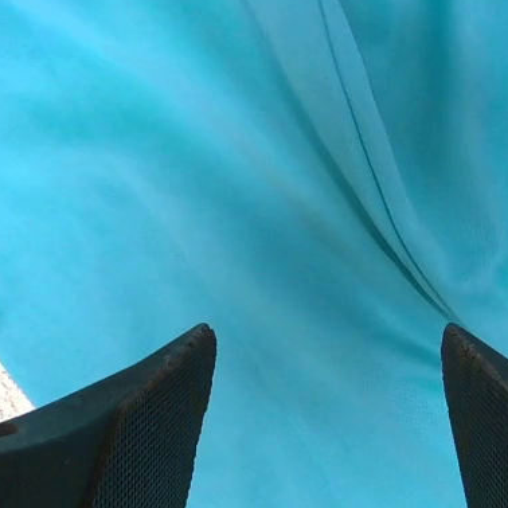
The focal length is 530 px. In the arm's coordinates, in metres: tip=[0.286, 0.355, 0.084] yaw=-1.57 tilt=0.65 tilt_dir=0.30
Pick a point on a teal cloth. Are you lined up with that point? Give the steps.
Teal cloth: at (332, 148)
Spot straight below the gripper: (363, 277)
Error right in the picture ~ -0.012 m
Error up in the picture ~ 0.049 m
Picture right, in the arm's axes = (cos(yaw), sin(yaw)) = (cos(-1.57), sin(-1.57)) = (0.001, -1.000)
Picture up, in the arm's axes = (-sin(yaw), cos(yaw)) = (1.000, 0.001)
Move = error right * picture right + error up * picture up = -0.012 * (0.001, -1.000) + 0.049 * (1.000, 0.001) = (0.049, 0.012) m
Goal = tip + move = (0.286, 0.355) + (0.049, 0.012) = (0.335, 0.367) m
Length of the move = sqrt(0.049**2 + 0.012**2) = 0.050 m
Lined up (within 0.02 m)? 0.050 >= 0.02, so no
